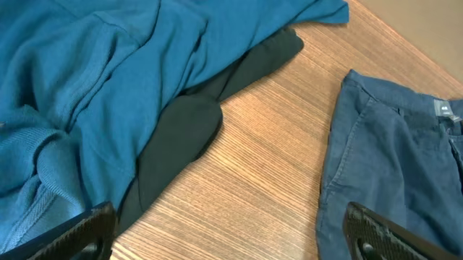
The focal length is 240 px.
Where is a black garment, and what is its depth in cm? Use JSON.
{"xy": [190, 118], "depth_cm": 24.1}
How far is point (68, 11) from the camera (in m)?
0.233
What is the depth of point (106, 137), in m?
0.209
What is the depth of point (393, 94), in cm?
36.7
